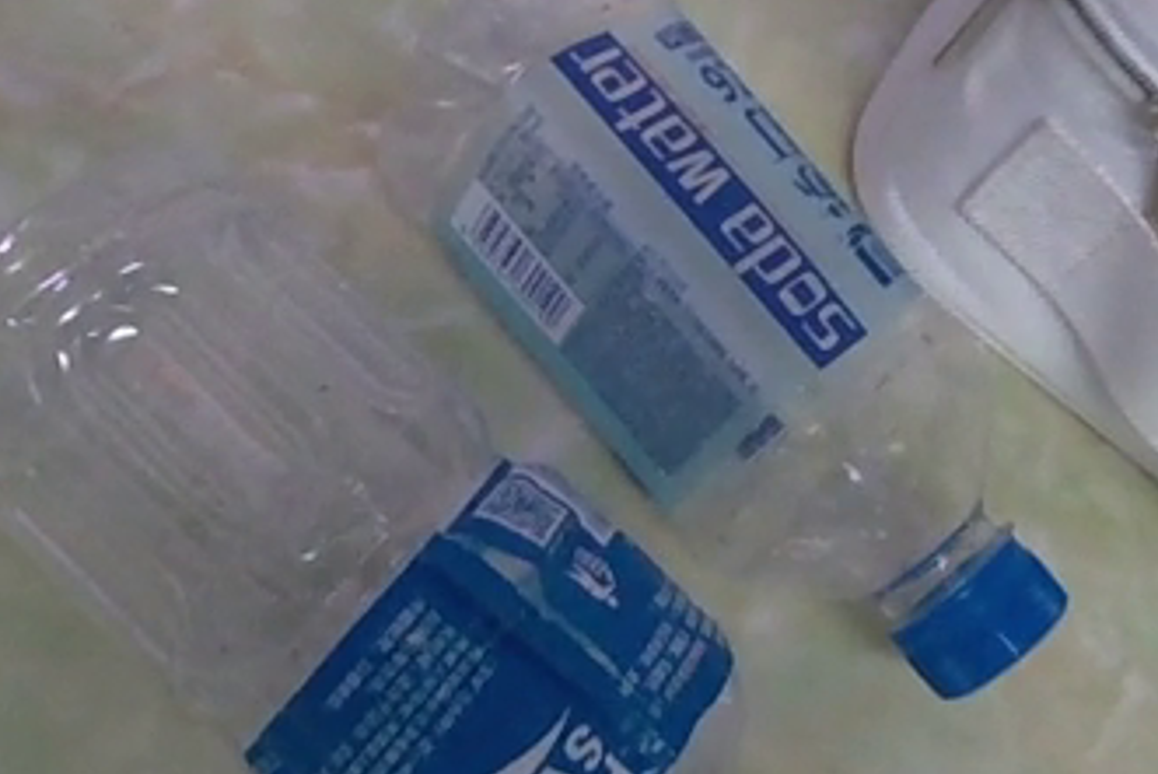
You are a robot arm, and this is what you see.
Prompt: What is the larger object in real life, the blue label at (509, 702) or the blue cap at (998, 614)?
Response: the blue label

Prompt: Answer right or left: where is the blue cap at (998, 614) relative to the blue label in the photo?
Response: right

